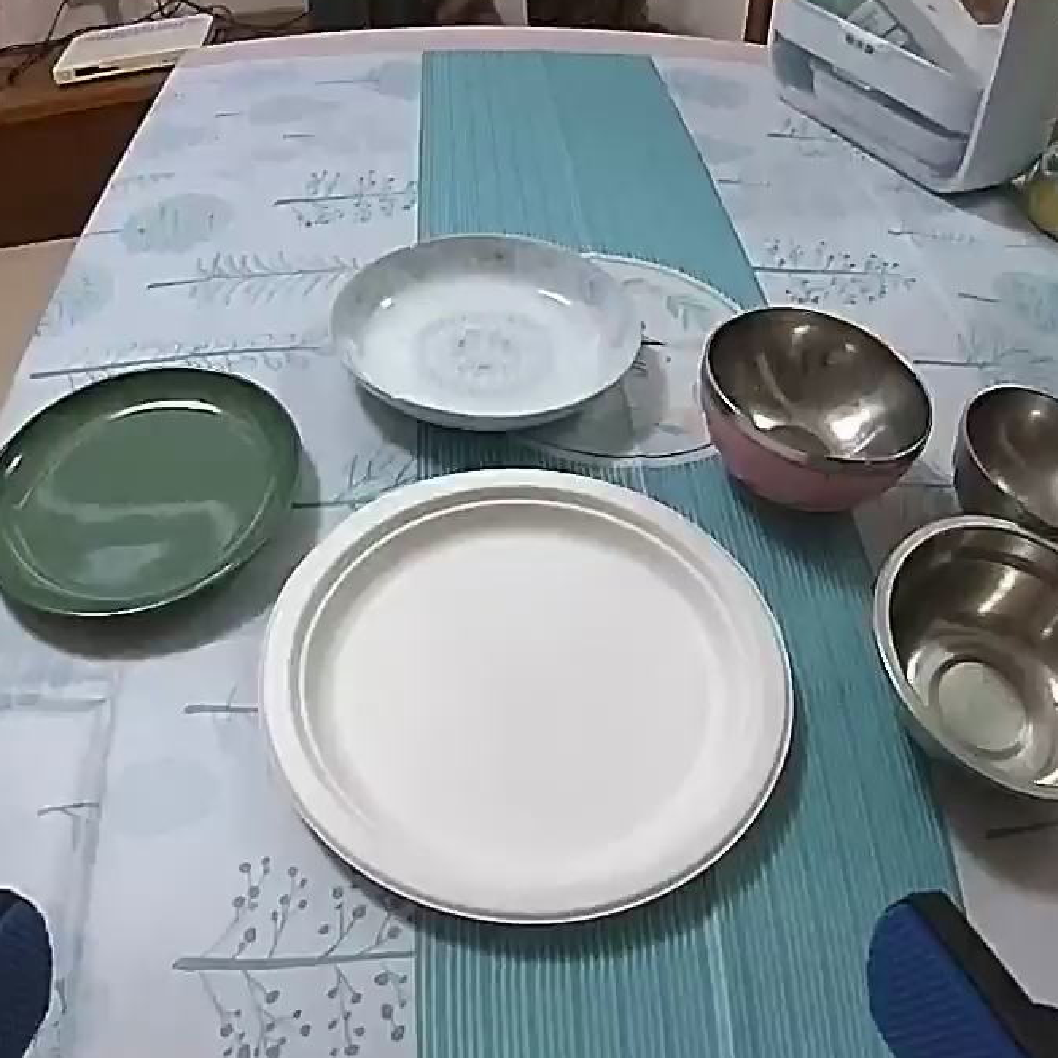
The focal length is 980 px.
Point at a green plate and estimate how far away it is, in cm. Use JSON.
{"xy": [139, 486], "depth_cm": 49.2}
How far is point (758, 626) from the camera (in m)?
0.420
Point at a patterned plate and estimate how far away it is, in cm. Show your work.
Pixel: (484, 331)
Endpoints: (330, 334), (643, 334)
Size in the image = 643 − 330 = 313 px
Real size ≈ 17.9 cm
Depth = focal length × real size ÷ size in the image = 980 × 17.9 ÷ 313 = 56.0 cm
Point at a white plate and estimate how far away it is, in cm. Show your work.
Pixel: (529, 692)
Endpoints: (261, 697), (794, 697)
Size in the image = 794 − 261 = 533 px
Real size ≈ 22.5 cm
Depth = focal length × real size ÷ size in the image = 980 × 22.5 ÷ 533 = 41.4 cm
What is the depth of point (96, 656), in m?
0.436
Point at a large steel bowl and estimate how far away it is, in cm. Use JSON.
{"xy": [1017, 657], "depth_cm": 42.4}
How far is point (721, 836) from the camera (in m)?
0.360
